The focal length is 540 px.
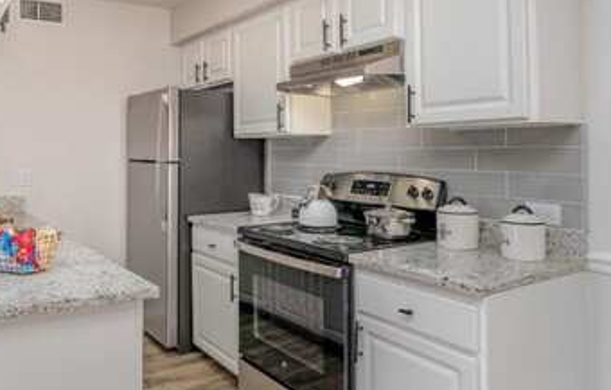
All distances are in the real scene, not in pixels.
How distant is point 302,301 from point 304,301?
0.04ft

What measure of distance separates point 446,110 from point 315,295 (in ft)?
2.97

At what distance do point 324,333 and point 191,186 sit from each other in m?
1.41

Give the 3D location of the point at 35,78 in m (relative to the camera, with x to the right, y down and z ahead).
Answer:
(-1.82, -0.78, 3.30)

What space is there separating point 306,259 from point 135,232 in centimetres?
173

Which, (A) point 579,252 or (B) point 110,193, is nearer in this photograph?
(A) point 579,252

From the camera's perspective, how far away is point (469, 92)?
2091 mm

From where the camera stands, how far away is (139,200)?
11.5 feet

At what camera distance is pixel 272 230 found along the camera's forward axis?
8.61ft

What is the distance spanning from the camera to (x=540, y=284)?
1.98m

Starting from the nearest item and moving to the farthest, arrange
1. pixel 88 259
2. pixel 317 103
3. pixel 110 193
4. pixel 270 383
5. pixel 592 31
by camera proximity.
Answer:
pixel 88 259, pixel 592 31, pixel 270 383, pixel 317 103, pixel 110 193

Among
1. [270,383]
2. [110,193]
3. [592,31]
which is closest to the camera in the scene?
[592,31]

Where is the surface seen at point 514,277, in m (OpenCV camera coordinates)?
(0.65, 0.25, 1.88)

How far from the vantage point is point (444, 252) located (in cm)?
226

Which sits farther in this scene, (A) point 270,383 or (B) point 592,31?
(A) point 270,383

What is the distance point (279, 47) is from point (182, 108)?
709mm

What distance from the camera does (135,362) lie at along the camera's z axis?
1.43 meters

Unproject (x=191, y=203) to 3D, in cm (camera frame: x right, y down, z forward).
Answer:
(-72, 5, 329)

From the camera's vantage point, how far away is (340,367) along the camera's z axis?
2224 millimetres

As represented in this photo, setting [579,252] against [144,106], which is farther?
[144,106]

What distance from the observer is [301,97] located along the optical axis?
3017mm

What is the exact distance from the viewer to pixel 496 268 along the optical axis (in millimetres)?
1995

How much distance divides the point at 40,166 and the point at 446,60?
8.66 ft
